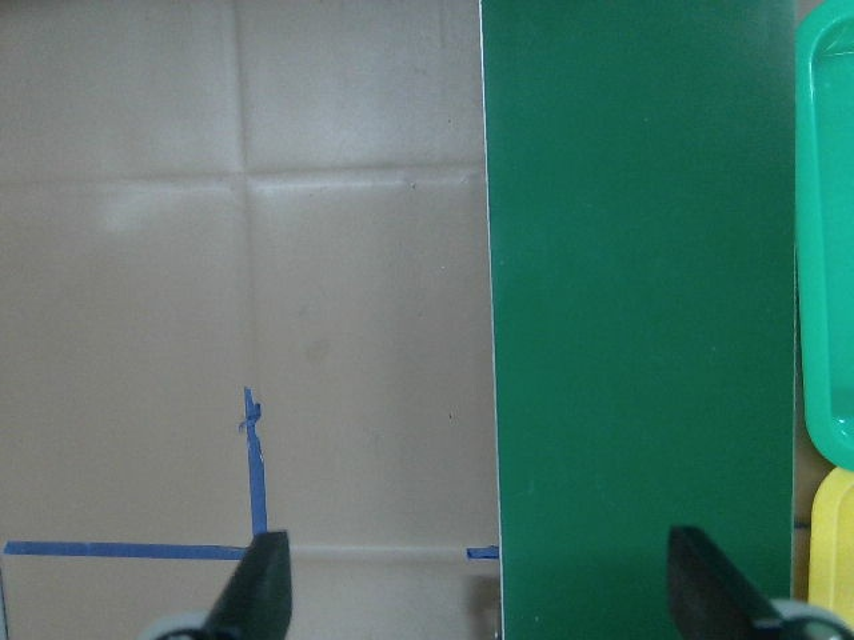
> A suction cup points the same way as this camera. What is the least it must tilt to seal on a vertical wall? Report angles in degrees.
Approx. 82°.
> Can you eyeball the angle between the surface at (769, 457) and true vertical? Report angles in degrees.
Approx. 90°.
